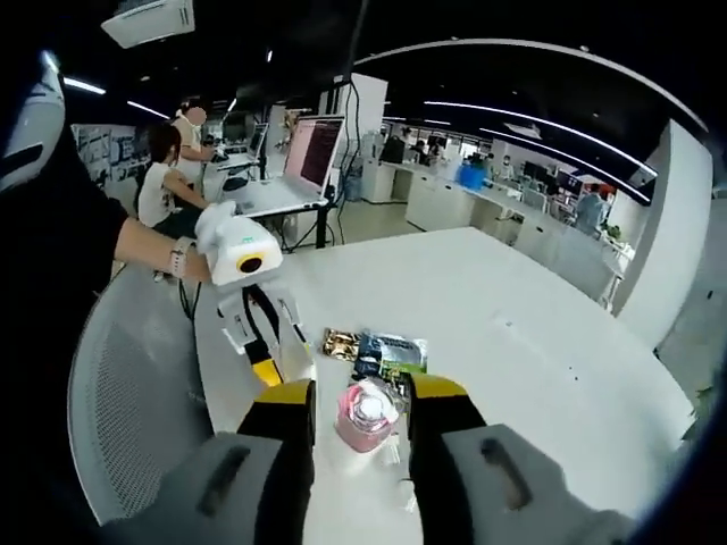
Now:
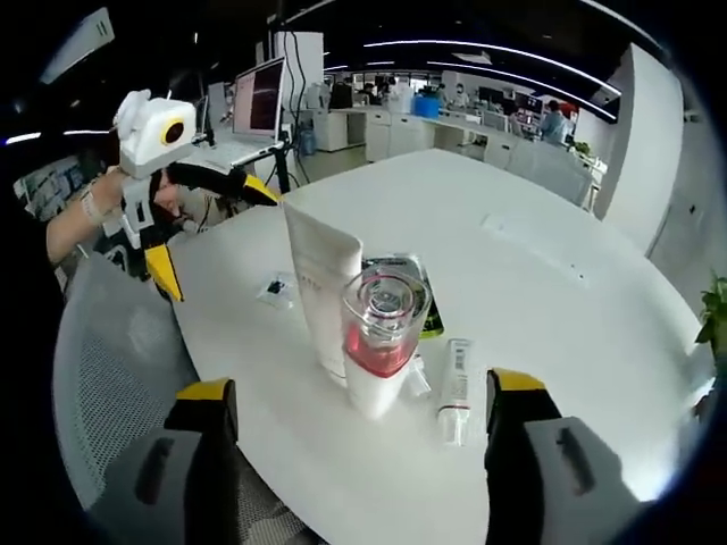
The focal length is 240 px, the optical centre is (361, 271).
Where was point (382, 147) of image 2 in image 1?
[422, 210]
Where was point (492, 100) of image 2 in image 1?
[535, 176]
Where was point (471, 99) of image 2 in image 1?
[516, 172]
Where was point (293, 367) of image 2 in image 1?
hidden
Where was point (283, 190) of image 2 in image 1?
[318, 245]
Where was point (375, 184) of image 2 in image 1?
[404, 259]
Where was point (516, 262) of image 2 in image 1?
[514, 362]
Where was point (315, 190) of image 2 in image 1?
[347, 253]
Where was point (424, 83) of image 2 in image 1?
[474, 149]
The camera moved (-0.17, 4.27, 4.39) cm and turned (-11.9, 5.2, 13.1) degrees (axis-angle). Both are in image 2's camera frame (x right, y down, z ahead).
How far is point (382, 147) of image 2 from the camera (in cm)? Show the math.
In image 1: (422, 210)
Lens distortion: too large to triangulate
Depth ≈ 267.5 cm
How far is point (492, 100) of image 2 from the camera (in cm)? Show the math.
In image 1: (535, 176)
Lens distortion: too large to triangulate
Depth ≈ 327.5 cm
